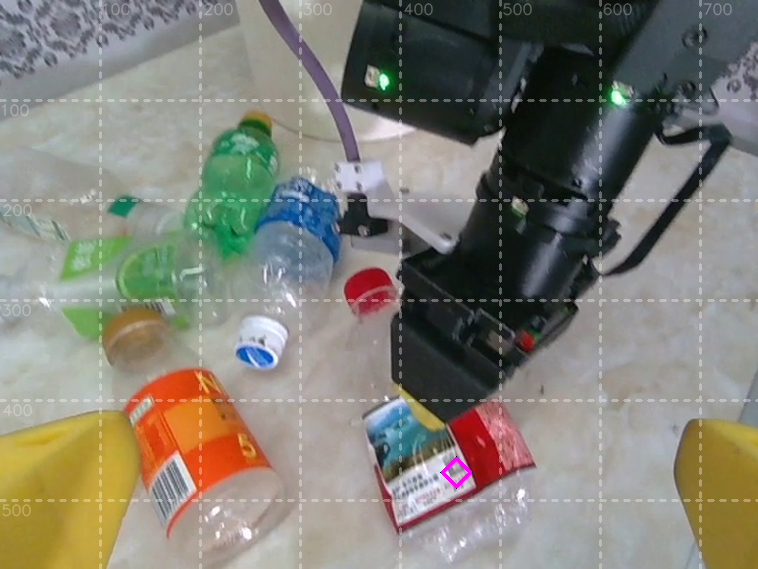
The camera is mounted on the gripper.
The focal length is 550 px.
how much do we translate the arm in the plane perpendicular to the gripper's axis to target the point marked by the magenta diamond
right: 2.6 centimetres; down: 15.9 centimetres

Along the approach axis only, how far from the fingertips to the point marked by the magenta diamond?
13.3 centimetres

